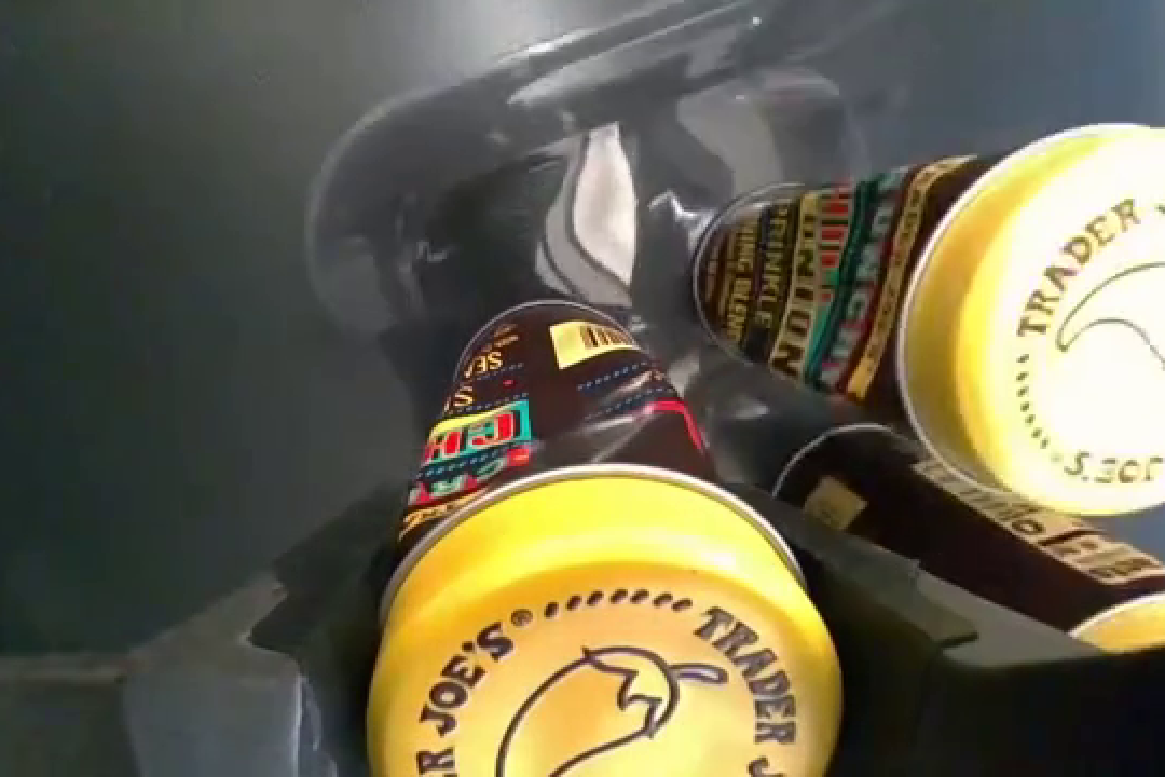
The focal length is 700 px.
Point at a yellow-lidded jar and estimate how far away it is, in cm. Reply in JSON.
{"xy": [1043, 320], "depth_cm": 8.1}
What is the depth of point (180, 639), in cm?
6.0
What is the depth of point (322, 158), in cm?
19.2
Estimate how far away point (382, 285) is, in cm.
19.9
